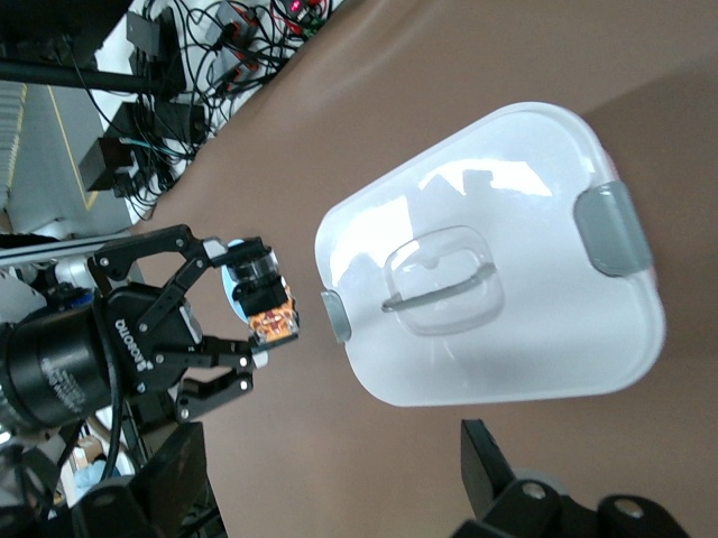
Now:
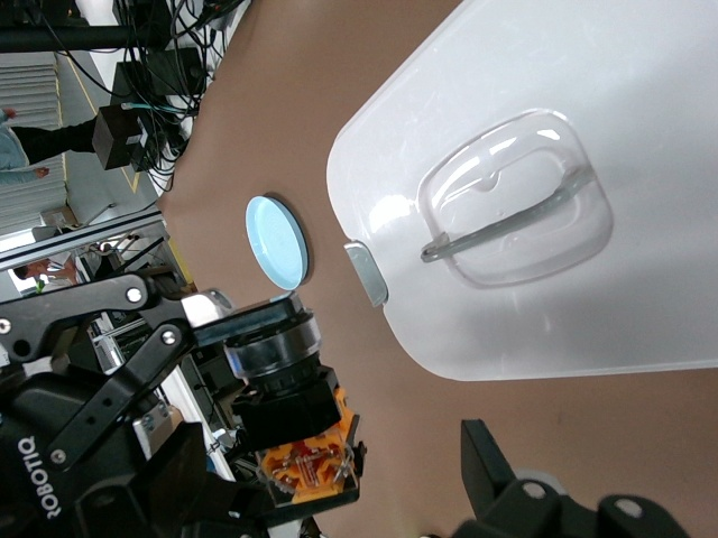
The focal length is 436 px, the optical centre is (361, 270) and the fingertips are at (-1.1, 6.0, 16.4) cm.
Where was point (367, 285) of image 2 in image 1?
[335, 325]
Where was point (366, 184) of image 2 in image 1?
[346, 250]
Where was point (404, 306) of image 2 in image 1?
[362, 344]
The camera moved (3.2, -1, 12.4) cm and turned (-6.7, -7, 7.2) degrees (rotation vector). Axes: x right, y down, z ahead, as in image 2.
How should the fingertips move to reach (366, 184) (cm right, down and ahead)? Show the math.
Match in image 1: (346, 250)
Lens distortion: small
Without the rotation = (346, 250) rotated by (6.7, 7, -7.2) degrees = (394, 197)
Shift in x = 394 − 366 = 28 px
Pixels from centre = 394 − 361 = 33 px
Depth = (focal length × move right − pixels from centre × move ahead) ÷ shift = (436 × 3.2 − 33 × 12.4) ÷ 28 = (1395.2 − 409.2) ÷ 28 = 986 ÷ 28 = 35.2 cm
Right of the camera = (x − centre x) × depth ÷ focal length = (366 − 361) × 35.2 ÷ 436 = 0.4 cm
Down from the camera = (y − centre y) × depth ÷ focal length = (184 − 270) × 35.2 ÷ 436 = -6.9 cm
From the fingertips = (right, down, depth) − fingertips = (0.4, -6.9, 35.2) − (-1.1, 6.0, 16.4) = (1.5, -12.9, 18.8) cm
Between the fingers? no
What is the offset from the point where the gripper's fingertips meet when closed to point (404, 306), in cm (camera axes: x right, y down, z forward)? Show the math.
Match in image 1: (362, 344)
Lens distortion: small
Without the rotation = (362, 344) rotated by (6.7, 7, -7.2) degrees = (421, 289)
Shift in x = 421 − 404 = 17 px
Pixels from centre = 421 − 361 = 60 px
Depth = (focal length × move right − pixels from centre × move ahead) ÷ shift = (436 × 3.2 − 60 × 12.4) ÷ 17 = (1395.2 − 744) ÷ 17 = 651.2 ÷ 17 = 38.3 cm
Right of the camera = (x − centre x) × depth ÷ focal length = (404 − 361) × 38.3 ÷ 436 = 3.8 cm
Down from the camera = (y − centre y) × depth ÷ focal length = (306 − 270) × 38.3 ÷ 436 = 3.2 cm
From the fingertips = (right, down, depth) − fingertips = (3.8, 3.2, 38.3) − (-1.1, 6.0, 16.4) = (4.9, -2.8, 21.9) cm
Between the fingers? no
